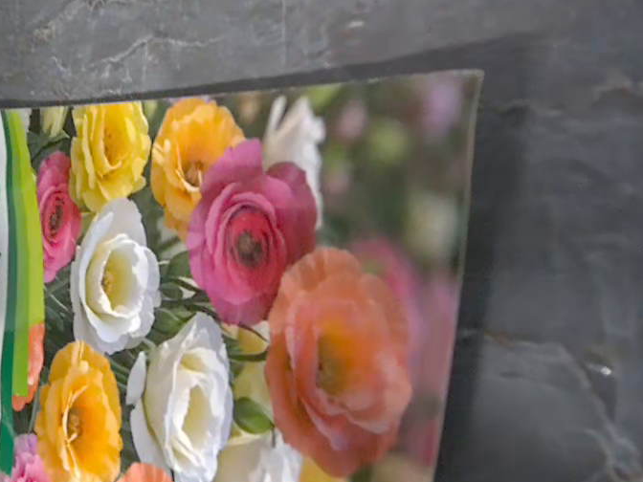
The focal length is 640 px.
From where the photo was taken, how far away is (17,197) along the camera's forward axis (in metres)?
0.186

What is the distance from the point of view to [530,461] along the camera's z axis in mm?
100

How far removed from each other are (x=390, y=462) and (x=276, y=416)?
0.024 metres

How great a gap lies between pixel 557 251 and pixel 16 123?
0.160 m

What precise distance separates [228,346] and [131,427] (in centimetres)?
3.6

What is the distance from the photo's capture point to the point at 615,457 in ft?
0.312

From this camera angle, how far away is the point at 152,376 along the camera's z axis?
0.471 feet

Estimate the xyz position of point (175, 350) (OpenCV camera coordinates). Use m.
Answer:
(-0.033, 0.023, 0.140)

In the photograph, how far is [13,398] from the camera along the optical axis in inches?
6.90

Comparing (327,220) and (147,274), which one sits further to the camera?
(147,274)

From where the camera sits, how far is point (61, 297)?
16.6 centimetres

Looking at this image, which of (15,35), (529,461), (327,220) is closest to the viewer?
(529,461)

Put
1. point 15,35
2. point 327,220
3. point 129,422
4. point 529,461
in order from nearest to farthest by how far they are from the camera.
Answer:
point 529,461, point 327,220, point 129,422, point 15,35

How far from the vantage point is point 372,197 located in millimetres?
118

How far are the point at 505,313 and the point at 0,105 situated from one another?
0.565ft

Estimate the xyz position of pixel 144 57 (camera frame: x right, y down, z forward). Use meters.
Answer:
(-0.046, -0.043, 0.158)

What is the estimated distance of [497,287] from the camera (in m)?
0.105

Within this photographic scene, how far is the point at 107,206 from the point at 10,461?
80 millimetres

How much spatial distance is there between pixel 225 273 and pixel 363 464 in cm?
4.5

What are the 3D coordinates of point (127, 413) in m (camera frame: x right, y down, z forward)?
(-0.047, 0.039, 0.147)

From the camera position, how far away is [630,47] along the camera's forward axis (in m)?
0.100

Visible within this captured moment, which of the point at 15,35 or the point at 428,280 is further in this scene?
the point at 15,35
